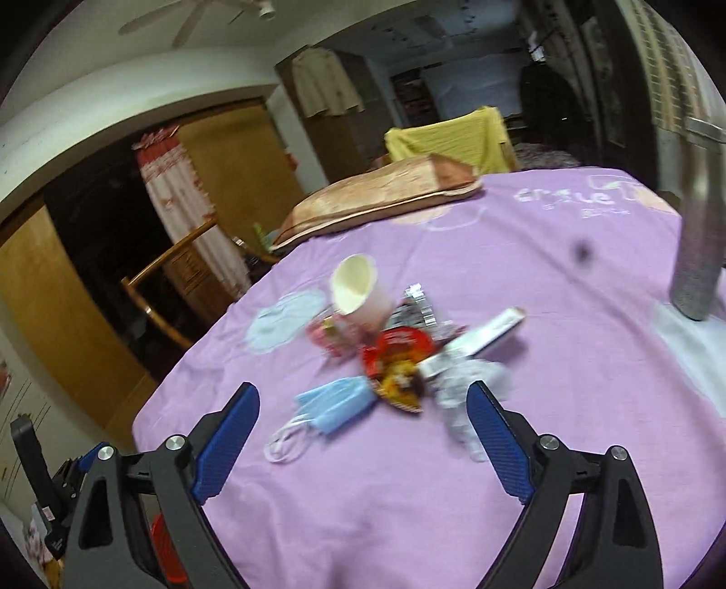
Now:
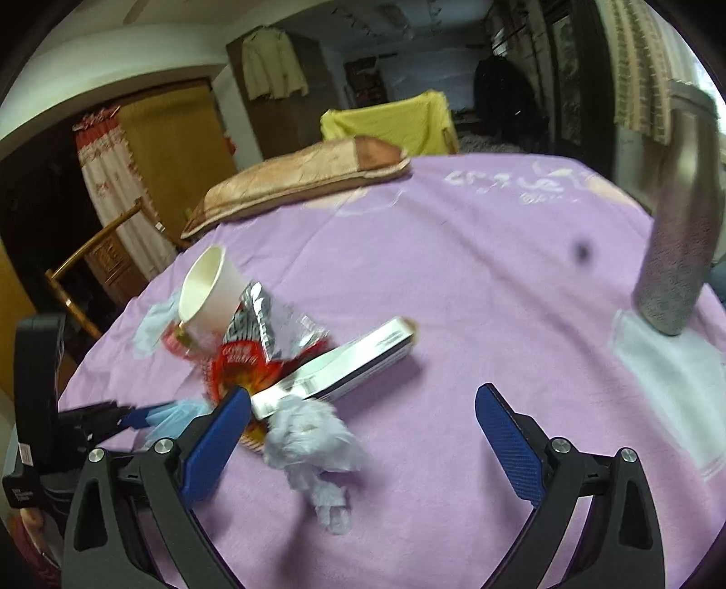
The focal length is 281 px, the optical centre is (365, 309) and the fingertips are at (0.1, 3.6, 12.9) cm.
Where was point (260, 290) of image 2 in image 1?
[420, 290]
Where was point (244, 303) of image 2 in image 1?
[410, 299]
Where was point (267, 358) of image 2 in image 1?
[432, 337]
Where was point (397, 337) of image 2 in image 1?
[512, 321]
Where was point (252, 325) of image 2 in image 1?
[412, 315]
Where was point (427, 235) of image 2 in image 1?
[511, 247]
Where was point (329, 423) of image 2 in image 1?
[489, 368]
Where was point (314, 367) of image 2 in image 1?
[459, 342]
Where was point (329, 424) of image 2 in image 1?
[490, 369]
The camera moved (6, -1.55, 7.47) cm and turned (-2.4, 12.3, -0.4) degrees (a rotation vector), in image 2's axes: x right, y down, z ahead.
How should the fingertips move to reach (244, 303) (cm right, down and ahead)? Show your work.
Match in image 1: (410, 299)
Lens distortion: too large to triangulate
Depth ~ 15.6 cm
Right of the camera ~ -7.2 cm
Down from the camera ~ -0.4 cm
Offset = (right, down, depth) - fingertips = (-7.2, -0.4, 15.6) - (0.1, 3.6, 12.9) = (-7.3, -4.0, 2.7) cm
Between the fingers? no
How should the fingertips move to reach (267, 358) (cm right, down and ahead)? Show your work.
Match in image 1: (432, 337)
Lens distortion: too large to triangulate
Depth ~ 14.4 cm
Right of the camera ~ -5.3 cm
Down from the camera ~ 2.6 cm
Offset = (right, down, depth) - fingertips = (-5.3, 2.6, 14.4) - (0.1, 3.6, 12.9) = (-5.4, -1.0, 1.5) cm
Between the fingers? no
